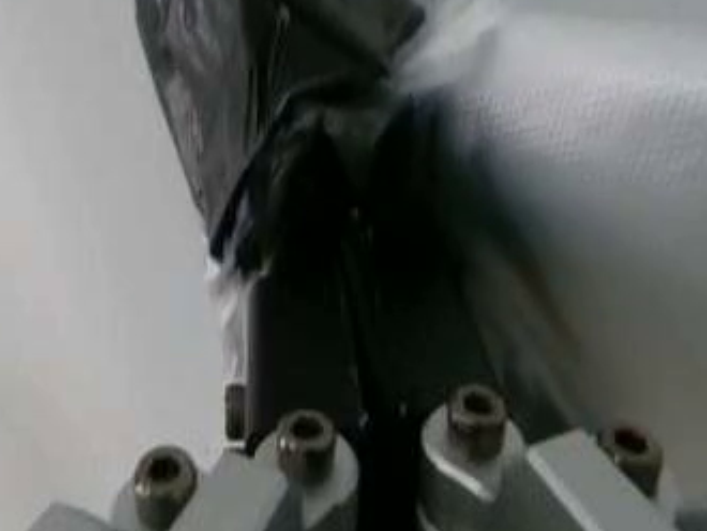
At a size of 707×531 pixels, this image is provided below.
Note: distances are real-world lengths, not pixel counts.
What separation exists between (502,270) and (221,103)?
52 millimetres

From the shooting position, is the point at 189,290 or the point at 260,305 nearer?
the point at 260,305

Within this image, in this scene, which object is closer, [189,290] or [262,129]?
[262,129]

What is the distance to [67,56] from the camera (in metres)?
0.202

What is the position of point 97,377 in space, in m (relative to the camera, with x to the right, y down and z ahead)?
(-0.103, 0.034, 0.272)

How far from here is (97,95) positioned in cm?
19.9

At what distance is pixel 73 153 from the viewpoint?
22.0cm

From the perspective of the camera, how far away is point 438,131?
0.368ft

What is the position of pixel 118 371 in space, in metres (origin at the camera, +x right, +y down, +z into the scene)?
(-0.089, 0.030, 0.258)

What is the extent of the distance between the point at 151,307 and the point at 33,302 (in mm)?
89

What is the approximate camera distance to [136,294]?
0.229 meters

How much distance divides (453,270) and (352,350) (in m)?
0.023

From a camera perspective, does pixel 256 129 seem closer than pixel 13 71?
Yes

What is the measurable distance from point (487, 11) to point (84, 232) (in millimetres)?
169

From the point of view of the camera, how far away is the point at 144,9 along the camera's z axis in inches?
4.87

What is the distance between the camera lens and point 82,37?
194 millimetres

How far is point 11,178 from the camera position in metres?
0.252

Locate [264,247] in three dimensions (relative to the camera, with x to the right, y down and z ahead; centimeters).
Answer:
(-1.5, -0.2, 11.4)

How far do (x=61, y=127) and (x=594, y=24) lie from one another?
172mm

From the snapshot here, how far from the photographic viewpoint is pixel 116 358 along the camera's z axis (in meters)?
0.255
